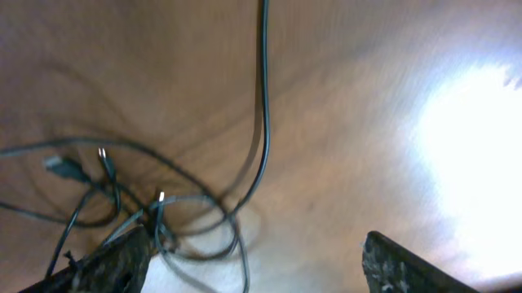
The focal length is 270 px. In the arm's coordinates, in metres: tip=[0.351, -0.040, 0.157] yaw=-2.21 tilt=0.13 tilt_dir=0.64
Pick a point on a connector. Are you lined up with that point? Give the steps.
Connector: pixel (59, 165)
Where the gripper would land: (281, 114)
Gap right in the picture ≈ -0.261 m
Gap up in the picture ≈ -0.074 m
Picture right, in the arm's axes = (cos(yaw), sin(yaw)) = (cos(-2.21), sin(-2.21)) = (-0.597, -0.803)
Picture up, in the arm's axes = (-sin(yaw), cos(yaw)) = (0.803, -0.597)
Move = gap right × picture right + gap up × picture up = -0.261 × (-0.597, -0.803) + (-0.074) × (0.803, -0.597) = (0.096, 0.254) m
Target = tip + move = (0.351, -0.040) + (0.096, 0.254) = (0.447, 0.214) m
Length of the move = √(0.096² + 0.254²) = 0.272 m
Lined up (within 0.02 m)? 0.272 ≥ 0.02, so no
